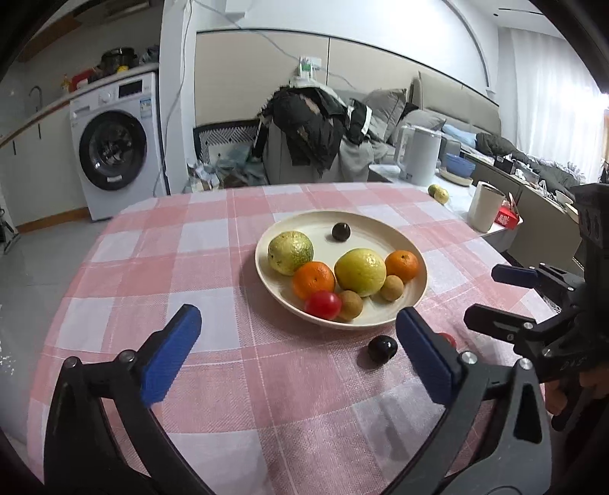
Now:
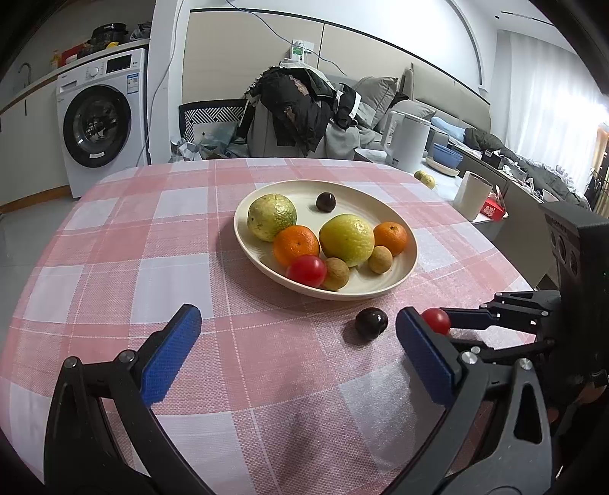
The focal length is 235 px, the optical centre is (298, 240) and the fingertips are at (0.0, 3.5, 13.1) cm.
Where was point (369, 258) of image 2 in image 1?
[381, 288]
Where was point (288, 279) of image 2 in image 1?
[307, 313]
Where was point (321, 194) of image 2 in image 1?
[336, 225]
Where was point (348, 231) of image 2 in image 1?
[360, 266]
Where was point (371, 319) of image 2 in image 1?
[382, 346]
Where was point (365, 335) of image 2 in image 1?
[377, 360]
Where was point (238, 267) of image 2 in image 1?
[260, 301]
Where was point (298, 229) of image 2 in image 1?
[315, 265]
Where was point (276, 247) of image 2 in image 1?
[295, 283]
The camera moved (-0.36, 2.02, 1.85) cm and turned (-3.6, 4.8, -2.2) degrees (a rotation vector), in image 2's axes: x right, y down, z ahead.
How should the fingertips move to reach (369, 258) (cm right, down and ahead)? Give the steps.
Same point in image 1: (381, 288)
Lens distortion: too large to triangulate
Depth by eye ≈ 22.5 cm
Right of the camera ≈ 7.1 cm
Down from the camera ≈ 1.8 cm
Offset = (right, down, depth) − fingertips = (7.1, 1.8, 22.5) − (0.0, 3.5, 13.1) = (7.1, -1.7, 9.4) cm
If I closed now, would that point be between the fingertips? no
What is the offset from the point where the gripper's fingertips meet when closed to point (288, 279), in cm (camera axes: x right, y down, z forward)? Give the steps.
Same point in image 1: (307, 313)
Lens distortion: too large to triangulate
Depth by eye ≈ 18.5 cm
Right of the camera = (x − centre x) × depth ÷ focal length = (288 − 298) × 18.5 ÷ 235 = -0.8 cm
Down from the camera = (y − centre y) × depth ÷ focal length = (279 − 240) × 18.5 ÷ 235 = 3.1 cm
Offset = (right, down, depth) − fingertips = (-0.8, 3.1, 18.5) − (0.0, 3.5, 13.1) = (-0.8, -0.4, 5.4) cm
If I closed now, would that point be between the fingertips? no
